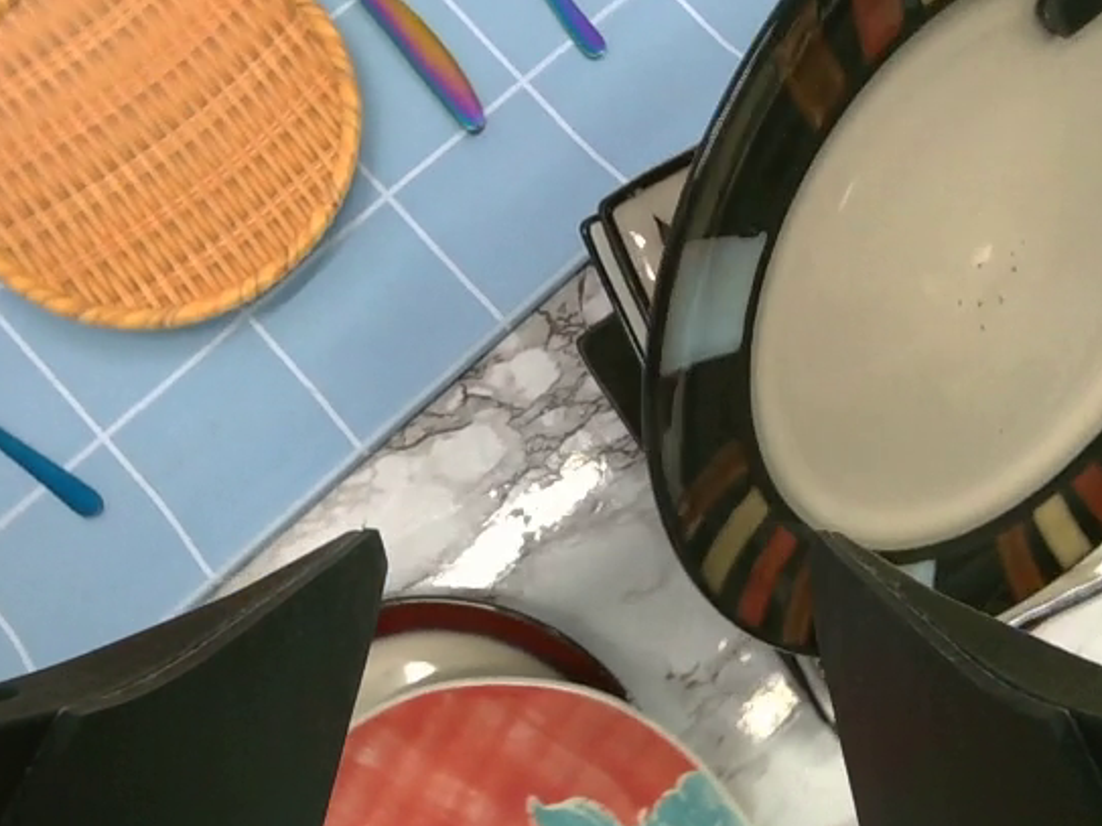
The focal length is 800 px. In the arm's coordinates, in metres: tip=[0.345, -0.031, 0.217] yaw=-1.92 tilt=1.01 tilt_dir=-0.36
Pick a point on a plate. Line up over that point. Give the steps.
Plate: pixel (960, 305)
Spot straight below the gripper: (607, 558)
Offset right in the picture ~ 0.099 m
Offset up in the picture ~ 0.067 m
Picture right, in the arm's axes = (cos(yaw), sin(yaw)) = (cos(-1.92), sin(-1.92)) = (-0.342, -0.940)
Picture up, in the arm's axes = (-sin(yaw), cos(yaw)) = (0.940, -0.342)
Move = offset right * picture right + offset up * picture up = 0.099 * (-0.342, -0.940) + 0.067 * (0.940, -0.342) = (0.029, -0.116) m
New position = tip + move = (0.345, -0.031) + (0.029, -0.116) = (0.374, -0.147) m
Length of the move = sqrt(0.029**2 + (-0.116)**2) = 0.120 m
Lined up before the move (within 0.02 m)? 0.120 >= 0.02, so no
